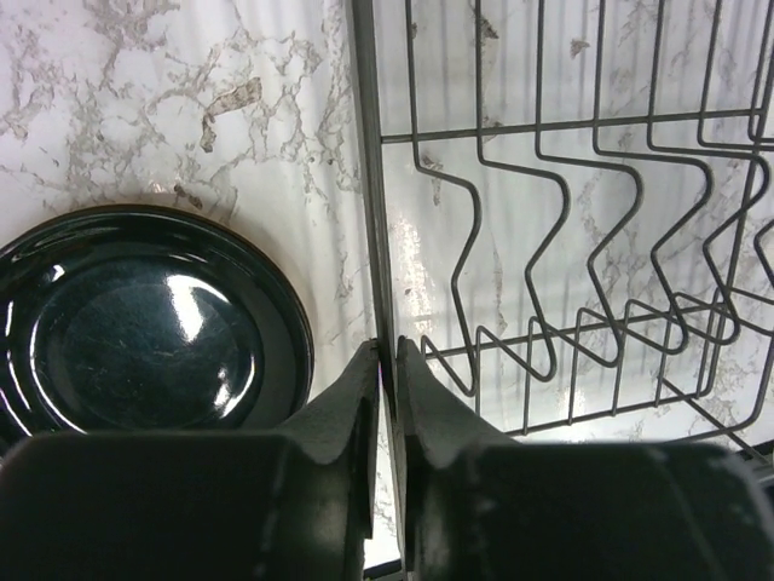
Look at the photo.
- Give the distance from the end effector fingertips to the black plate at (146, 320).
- 13.6cm from the fingertips.
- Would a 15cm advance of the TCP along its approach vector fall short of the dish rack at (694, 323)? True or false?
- False.
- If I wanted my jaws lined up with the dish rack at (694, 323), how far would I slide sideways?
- I'd say 20.2cm right.
